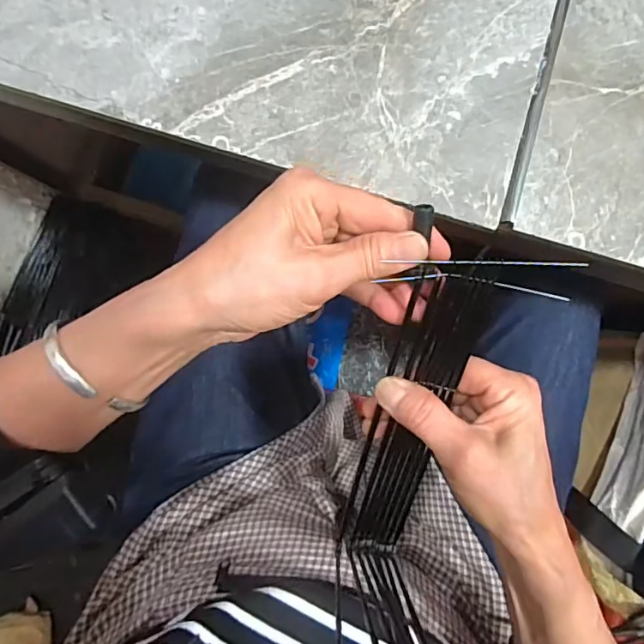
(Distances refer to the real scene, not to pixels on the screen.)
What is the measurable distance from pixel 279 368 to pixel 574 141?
0.317 metres

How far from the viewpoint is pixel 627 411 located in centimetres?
57.2

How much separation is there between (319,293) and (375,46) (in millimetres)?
204

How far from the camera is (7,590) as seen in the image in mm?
1087

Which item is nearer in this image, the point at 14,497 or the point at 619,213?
the point at 14,497

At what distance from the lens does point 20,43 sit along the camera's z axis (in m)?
0.347

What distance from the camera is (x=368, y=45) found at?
0.334 meters

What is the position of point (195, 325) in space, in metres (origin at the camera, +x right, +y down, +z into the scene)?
(-0.056, 0.001, 0.241)

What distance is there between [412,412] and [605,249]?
0.173m

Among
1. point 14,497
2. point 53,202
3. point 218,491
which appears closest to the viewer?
point 14,497

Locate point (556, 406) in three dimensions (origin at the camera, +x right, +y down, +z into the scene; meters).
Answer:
(0.208, 0.074, 0.434)

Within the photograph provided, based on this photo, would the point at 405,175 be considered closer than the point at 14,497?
No

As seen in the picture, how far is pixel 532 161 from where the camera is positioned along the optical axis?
0.323 meters

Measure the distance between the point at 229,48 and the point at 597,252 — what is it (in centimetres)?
28.1

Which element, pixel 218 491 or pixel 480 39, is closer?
pixel 480 39

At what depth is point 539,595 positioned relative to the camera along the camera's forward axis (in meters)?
0.273

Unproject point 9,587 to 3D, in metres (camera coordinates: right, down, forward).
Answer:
(-0.587, 0.502, 1.089)

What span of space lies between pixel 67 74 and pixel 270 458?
335 millimetres

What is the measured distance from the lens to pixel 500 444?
0.268m

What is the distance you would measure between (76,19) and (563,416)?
18.96 inches

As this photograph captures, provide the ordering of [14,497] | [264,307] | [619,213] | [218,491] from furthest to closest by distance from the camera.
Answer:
[218,491] → [619,213] → [14,497] → [264,307]

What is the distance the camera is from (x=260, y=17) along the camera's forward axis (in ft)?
1.114

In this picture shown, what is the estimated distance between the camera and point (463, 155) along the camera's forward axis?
1.070 feet
